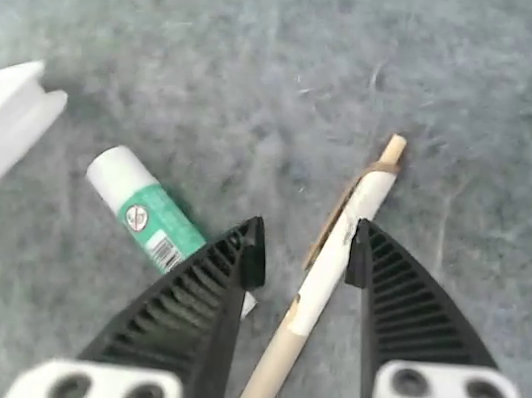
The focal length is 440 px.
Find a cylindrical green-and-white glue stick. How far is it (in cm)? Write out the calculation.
Pixel: (127, 186)
Edge pixels: (124, 222), (164, 190)
Size in the image = sqrt((164 - 124)**2 + (222 - 190)**2) = 51 px
Actual size ~ 2.0 cm
Depth = focal length * actual size / size in the image = 440 * 2.0 / 51 = 17.3 cm
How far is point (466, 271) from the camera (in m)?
0.154
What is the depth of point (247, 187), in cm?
17.8
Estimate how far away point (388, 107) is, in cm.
16.7
